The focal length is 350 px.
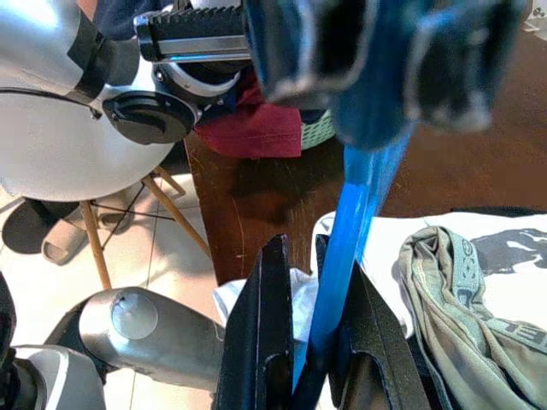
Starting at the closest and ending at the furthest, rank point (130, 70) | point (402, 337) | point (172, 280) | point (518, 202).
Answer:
point (402, 337) → point (130, 70) → point (518, 202) → point (172, 280)

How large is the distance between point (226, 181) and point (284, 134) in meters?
0.116

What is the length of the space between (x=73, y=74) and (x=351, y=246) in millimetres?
242

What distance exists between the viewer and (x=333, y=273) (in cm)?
7.1

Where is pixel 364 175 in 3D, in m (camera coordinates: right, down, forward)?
(0.019, -0.005, 0.073)

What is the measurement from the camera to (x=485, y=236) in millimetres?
292

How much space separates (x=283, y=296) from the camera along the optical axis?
77 mm

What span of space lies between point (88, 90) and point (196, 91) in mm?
76

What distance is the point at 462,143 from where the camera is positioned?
429 mm

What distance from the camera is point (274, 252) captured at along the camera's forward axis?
9.3 centimetres

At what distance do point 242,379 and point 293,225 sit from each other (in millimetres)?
296

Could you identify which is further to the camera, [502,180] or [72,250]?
[72,250]

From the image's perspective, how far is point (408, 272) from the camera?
0.262 metres

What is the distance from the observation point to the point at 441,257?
265mm

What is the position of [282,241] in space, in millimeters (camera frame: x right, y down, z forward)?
(3, 12, 99)

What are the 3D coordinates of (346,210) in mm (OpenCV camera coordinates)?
(15, 2, 70)

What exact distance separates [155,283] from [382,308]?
3.896 feet

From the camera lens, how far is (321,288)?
72 mm

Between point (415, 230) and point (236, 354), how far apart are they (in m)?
0.292

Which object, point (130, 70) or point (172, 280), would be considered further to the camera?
point (172, 280)

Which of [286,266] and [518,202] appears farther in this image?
[518,202]

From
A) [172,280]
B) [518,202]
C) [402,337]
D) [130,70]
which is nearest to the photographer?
[402,337]

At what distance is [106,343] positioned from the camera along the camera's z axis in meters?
0.378
